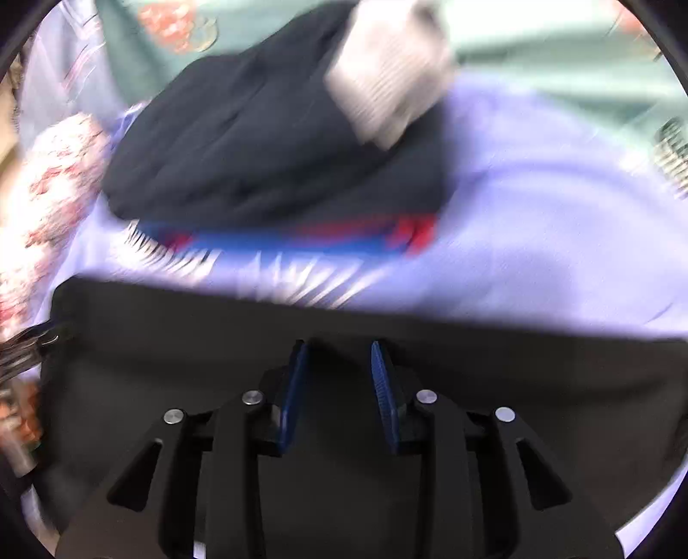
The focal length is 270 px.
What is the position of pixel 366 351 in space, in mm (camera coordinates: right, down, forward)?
(13, 36, 134)

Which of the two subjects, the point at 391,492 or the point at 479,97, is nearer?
the point at 391,492

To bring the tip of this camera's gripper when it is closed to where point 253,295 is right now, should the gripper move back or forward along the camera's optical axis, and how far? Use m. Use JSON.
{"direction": "forward", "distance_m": 0.026}

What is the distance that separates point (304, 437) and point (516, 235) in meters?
0.188

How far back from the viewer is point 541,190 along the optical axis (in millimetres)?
162

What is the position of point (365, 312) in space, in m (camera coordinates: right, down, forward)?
(0.014, 0.017, 0.148)

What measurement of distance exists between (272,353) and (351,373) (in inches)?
1.68

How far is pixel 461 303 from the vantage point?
148 mm

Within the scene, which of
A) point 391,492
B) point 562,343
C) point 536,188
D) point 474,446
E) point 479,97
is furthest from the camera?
point 479,97

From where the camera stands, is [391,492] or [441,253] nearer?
[391,492]

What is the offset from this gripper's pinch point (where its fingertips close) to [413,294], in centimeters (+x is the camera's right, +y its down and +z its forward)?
(4.2, -2.9, 2.4)

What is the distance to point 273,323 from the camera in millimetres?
145

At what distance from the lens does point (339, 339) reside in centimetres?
13.9

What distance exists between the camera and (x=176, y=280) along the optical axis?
0.168 meters

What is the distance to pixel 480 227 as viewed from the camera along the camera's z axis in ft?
0.542

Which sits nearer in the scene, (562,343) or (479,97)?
(562,343)

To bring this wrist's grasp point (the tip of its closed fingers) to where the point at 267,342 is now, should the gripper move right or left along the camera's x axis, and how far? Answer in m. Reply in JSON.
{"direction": "left", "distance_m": 0.041}

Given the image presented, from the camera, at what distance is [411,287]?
15.5 cm

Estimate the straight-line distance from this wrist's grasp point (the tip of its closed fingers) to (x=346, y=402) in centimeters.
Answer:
2.4

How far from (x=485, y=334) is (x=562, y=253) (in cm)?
10.2

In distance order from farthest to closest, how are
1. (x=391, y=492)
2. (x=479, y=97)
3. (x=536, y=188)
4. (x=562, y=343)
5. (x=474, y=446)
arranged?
1. (x=479, y=97)
2. (x=536, y=188)
3. (x=562, y=343)
4. (x=391, y=492)
5. (x=474, y=446)

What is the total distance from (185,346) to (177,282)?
0.054 meters

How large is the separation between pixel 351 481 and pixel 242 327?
0.104m

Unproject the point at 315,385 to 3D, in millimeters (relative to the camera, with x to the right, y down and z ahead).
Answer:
(-12, 52, 125)

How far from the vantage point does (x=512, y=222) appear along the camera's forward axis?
6.43 inches

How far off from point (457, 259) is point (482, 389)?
8.3cm

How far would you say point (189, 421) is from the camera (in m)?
0.065
